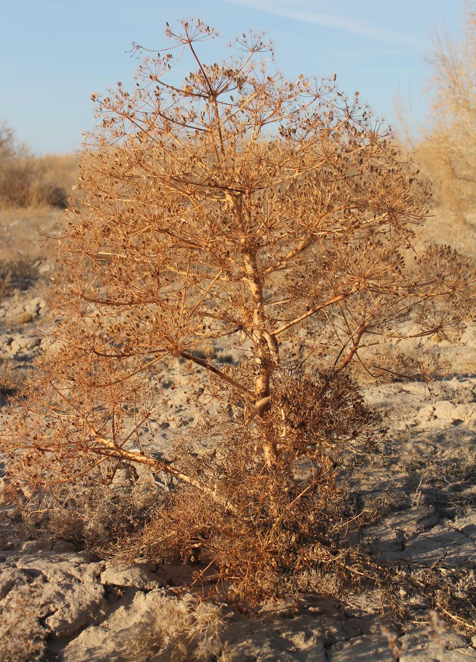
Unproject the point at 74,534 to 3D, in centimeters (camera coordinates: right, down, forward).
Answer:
(-131, 163, 468)

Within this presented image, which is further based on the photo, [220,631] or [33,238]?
[33,238]

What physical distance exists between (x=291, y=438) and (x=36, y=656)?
76.5 inches

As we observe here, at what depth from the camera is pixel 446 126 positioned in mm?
14156

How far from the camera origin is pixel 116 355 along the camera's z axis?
3574mm

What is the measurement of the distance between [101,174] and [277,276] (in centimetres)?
218

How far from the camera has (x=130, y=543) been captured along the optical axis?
4379 millimetres

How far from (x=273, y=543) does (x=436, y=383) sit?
4426mm

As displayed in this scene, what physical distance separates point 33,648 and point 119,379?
1.60 metres

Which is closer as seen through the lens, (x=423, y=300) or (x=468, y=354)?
(x=423, y=300)

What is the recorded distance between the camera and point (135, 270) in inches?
142

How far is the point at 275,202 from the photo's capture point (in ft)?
11.3

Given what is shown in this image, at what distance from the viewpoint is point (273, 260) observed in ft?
13.1

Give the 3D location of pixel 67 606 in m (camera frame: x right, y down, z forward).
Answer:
(-1.06, 1.72, 3.65)

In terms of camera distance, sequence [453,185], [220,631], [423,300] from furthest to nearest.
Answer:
[453,185]
[423,300]
[220,631]

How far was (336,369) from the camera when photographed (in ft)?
13.7

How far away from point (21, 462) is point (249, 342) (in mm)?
5430

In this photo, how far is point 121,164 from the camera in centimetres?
367

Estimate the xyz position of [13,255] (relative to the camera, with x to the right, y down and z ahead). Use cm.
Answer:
(-505, -170, 1319)

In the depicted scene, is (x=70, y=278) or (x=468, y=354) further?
(x=468, y=354)

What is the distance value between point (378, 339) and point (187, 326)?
621 centimetres

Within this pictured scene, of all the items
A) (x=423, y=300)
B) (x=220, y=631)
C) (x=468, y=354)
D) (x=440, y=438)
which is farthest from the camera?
(x=468, y=354)

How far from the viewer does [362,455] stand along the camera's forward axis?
18.7ft
